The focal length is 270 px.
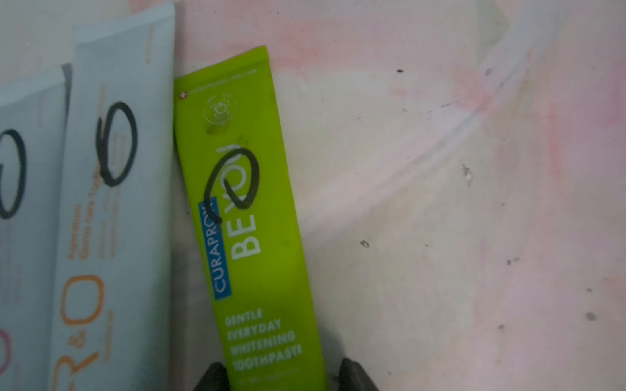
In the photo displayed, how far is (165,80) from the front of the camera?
10.1 centimetres

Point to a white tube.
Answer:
(117, 206)

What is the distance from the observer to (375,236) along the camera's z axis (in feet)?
0.338

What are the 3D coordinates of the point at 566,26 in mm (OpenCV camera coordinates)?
(100, -63, 121)

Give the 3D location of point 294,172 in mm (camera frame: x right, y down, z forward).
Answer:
(-8, -8, 105)

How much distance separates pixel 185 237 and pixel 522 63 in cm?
14.7

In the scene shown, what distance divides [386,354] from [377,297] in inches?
0.72

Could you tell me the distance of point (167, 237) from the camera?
9.1cm

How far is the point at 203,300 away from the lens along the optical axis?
0.094 meters

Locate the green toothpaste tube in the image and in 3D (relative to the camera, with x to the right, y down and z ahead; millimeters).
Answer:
[249,222], at (-21, 9, 87)

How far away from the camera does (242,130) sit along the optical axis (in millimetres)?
97

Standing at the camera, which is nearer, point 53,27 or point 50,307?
point 50,307

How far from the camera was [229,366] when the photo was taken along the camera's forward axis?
0.079m

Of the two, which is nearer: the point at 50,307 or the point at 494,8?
the point at 50,307

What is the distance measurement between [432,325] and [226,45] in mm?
131

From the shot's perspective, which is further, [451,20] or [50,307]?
[451,20]

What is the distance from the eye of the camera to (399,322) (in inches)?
3.87

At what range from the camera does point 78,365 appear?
0.247 ft

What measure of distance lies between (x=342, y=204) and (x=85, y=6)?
144mm
